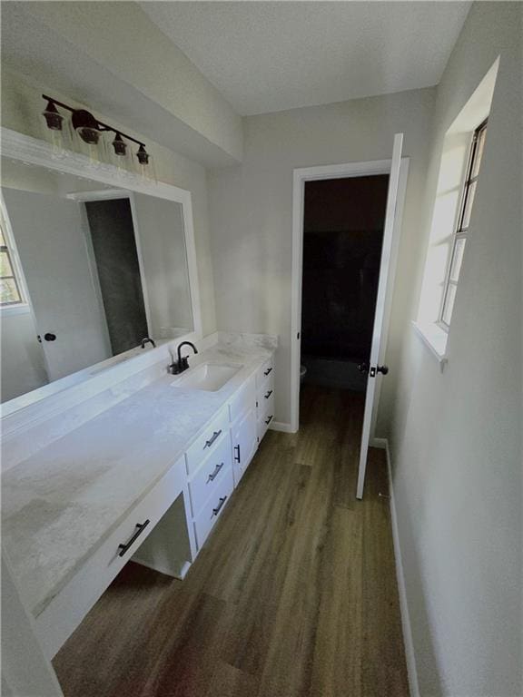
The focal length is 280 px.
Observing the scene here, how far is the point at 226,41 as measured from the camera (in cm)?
129

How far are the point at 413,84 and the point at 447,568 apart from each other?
94.0 inches

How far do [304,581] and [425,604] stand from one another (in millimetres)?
589

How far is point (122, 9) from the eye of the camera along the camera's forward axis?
3.39ft

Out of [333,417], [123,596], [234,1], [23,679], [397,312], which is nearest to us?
[23,679]

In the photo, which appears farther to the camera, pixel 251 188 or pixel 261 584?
pixel 251 188

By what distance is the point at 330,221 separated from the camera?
3107 millimetres

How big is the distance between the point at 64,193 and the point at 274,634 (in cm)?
217

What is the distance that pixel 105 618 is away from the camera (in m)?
1.27

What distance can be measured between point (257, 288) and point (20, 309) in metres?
1.55

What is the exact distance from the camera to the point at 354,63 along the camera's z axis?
1446 millimetres

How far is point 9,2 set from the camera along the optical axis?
29.5 inches

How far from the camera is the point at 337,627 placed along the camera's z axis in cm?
123

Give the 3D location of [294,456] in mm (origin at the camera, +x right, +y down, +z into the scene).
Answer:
(276, 897, 2309)

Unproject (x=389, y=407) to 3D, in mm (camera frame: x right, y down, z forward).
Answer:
(1050, 486, 2262)

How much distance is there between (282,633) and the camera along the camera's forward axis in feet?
3.98

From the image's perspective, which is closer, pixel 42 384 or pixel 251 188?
pixel 42 384

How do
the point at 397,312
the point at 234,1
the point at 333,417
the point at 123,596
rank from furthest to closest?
the point at 333,417, the point at 397,312, the point at 123,596, the point at 234,1

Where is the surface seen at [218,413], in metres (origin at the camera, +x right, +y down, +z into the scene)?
(-0.23, 0.35, 1.47)

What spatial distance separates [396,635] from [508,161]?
72.4 inches

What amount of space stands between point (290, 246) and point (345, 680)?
2.33 metres

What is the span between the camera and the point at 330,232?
3.12 metres
